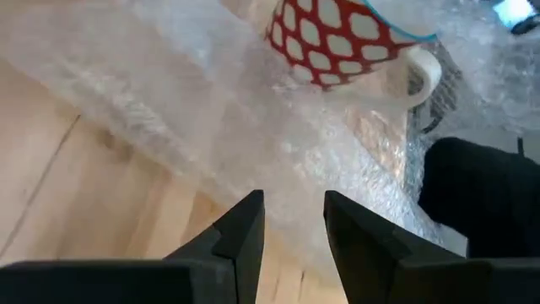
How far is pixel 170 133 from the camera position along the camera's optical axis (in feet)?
0.54

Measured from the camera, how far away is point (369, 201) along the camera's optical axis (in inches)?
8.92

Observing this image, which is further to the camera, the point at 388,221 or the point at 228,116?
the point at 228,116

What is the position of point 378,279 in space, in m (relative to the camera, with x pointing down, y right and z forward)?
(0.030, 0.026, 0.065)

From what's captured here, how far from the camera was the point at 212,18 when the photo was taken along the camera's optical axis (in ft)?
0.62

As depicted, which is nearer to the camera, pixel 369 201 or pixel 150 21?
pixel 150 21

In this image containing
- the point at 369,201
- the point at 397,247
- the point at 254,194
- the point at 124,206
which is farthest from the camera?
the point at 369,201

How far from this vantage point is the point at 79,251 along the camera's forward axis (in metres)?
0.13

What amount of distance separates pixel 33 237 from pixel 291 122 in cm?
16.1

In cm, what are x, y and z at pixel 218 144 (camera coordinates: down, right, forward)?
(-0.6, -3.5, 17.7)

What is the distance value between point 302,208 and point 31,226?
0.501 ft

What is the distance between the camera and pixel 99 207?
141mm

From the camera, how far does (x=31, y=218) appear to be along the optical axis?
12.8 cm

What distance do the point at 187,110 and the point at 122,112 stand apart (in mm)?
36

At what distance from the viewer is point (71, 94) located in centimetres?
14.5

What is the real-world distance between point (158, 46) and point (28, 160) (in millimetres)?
93

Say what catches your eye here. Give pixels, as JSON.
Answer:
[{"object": "white handle", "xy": [433, 73]}]

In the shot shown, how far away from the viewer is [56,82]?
0.14 m
